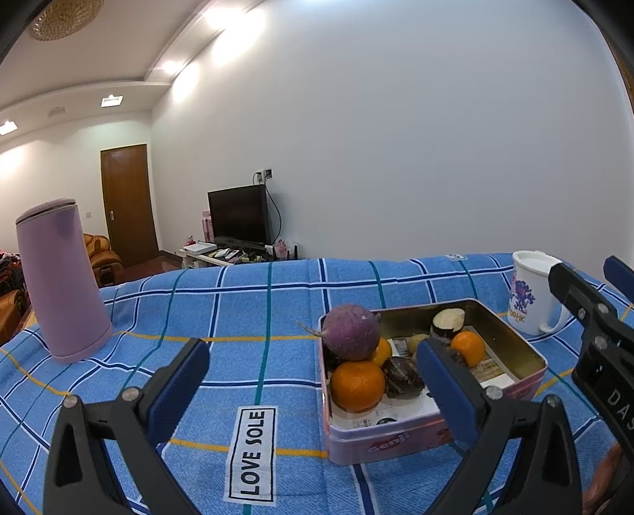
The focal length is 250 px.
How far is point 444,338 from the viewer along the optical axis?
235 millimetres

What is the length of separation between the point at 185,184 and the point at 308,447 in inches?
127.12

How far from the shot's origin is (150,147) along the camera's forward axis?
3415 mm

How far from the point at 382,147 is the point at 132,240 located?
4.134 m

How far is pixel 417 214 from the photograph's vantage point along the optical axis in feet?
4.001

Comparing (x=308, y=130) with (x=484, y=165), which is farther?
(x=308, y=130)

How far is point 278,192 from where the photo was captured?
1.785m

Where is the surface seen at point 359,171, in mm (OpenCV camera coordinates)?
(244, -496, 1362)

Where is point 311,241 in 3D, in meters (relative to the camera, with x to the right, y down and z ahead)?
(-0.039, -0.107, 1.703)

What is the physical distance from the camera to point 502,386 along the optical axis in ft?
0.558

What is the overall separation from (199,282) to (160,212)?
13.343 feet

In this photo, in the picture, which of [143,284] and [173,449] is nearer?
[173,449]

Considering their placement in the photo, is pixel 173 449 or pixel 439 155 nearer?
pixel 173 449

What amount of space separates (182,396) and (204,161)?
2755mm

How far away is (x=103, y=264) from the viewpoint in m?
2.283

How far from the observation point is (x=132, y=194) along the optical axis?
10.862 feet

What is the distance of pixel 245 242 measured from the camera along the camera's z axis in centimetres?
192.3

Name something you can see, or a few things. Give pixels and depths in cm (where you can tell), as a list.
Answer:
- pink biscuit tin (519,391)
- white lidded mug (530,296)
- purple turnip (350,331): 19.1 cm
- dark passion fruit (401,377): 18.1 cm
- tall lilac flask (61,282)
